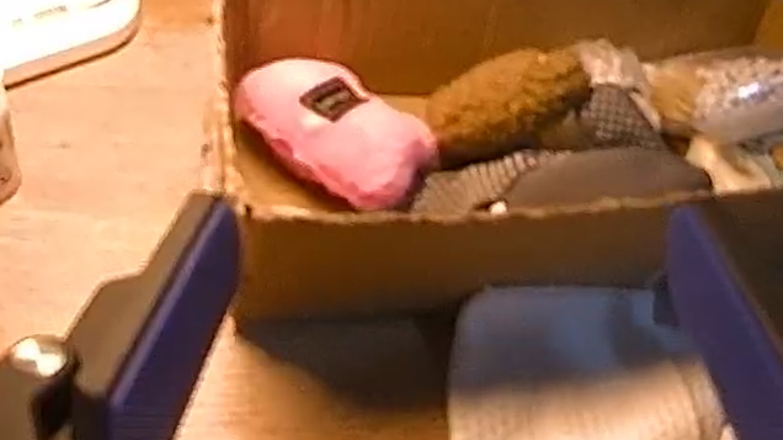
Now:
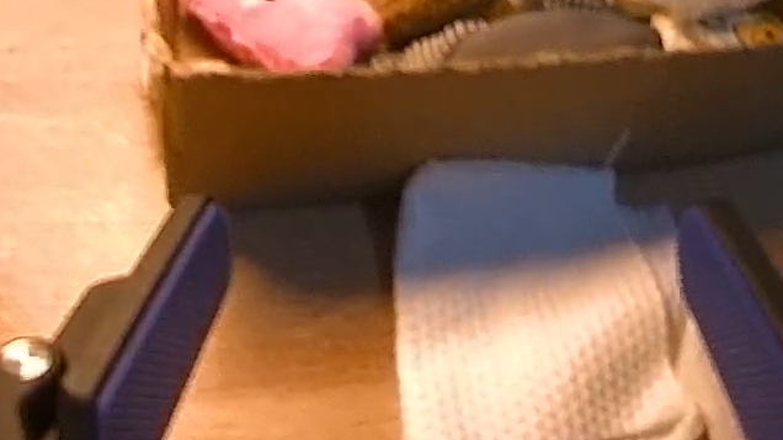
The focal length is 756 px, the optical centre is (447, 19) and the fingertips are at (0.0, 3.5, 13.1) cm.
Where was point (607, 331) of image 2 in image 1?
out of view
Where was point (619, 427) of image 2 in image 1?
out of view
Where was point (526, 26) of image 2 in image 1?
[585, 164]
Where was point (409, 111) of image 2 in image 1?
[474, 248]
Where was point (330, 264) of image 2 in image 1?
[388, 380]
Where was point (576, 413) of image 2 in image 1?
out of view
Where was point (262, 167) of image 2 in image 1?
[329, 289]
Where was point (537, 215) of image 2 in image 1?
[583, 337]
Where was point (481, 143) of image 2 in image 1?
[535, 272]
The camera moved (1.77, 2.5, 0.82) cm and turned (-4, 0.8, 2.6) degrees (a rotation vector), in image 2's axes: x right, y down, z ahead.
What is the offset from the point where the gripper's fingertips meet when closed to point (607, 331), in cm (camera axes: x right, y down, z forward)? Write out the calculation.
In image 1: out of view, so can't triangulate
Estimated depth ≈ 20.0 cm
Right of the camera ≈ 4.6 cm
Down from the camera ≈ 8.9 cm
From the fingertips = (right, down, depth) - fingertips = (4.6, 8.9, 20.0) - (0.0, 3.5, 13.1) = (4.6, 5.4, 6.9) cm
Between the fingers? no
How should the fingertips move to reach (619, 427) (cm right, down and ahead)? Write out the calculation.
In image 1: out of view, so can't triangulate
Estimated depth ≈ 18.3 cm
Right of the camera ≈ 4.8 cm
Down from the camera ≈ 11.2 cm
From the fingertips = (right, down, depth) - fingertips = (4.8, 11.2, 18.3) - (0.0, 3.5, 13.1) = (4.8, 7.7, 5.2) cm
Between the fingers? no
